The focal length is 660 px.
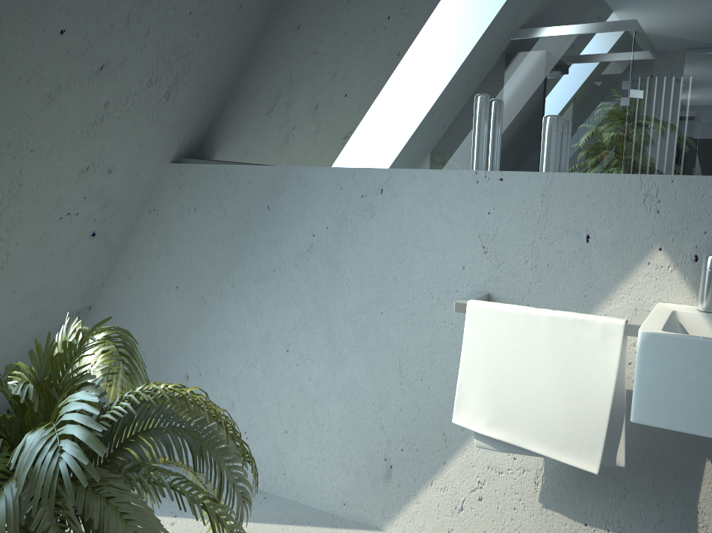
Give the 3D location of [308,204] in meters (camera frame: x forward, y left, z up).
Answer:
(2.28, 0.16, 0.21)

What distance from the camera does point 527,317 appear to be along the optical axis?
1.73 m

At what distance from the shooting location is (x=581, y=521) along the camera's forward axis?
1918 mm

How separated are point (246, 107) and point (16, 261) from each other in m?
1.00

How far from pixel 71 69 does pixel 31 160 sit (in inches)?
13.2

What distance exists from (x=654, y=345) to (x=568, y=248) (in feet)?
1.67

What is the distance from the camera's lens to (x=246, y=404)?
2.52 meters

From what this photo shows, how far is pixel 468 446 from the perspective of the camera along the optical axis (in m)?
2.07

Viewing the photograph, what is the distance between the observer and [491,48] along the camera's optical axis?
2.02 metres

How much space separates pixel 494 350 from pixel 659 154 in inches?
27.7

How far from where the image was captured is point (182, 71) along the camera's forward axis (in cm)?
229

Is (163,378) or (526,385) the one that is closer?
(526,385)

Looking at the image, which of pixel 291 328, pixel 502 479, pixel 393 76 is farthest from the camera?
pixel 291 328

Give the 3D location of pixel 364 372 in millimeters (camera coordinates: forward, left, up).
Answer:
(2237, -28, -359)

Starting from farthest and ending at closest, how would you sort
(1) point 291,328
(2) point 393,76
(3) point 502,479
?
(1) point 291,328 > (2) point 393,76 > (3) point 502,479

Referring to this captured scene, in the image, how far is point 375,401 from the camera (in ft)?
7.30

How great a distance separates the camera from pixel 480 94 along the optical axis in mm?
1969

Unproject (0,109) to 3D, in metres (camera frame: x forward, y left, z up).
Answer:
(1.88, 1.01, 0.45)

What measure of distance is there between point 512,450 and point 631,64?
43.9 inches

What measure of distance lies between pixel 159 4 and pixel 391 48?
0.74m

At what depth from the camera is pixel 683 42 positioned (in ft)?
5.79

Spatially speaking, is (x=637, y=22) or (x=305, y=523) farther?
(x=305, y=523)

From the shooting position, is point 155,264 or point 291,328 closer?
point 291,328
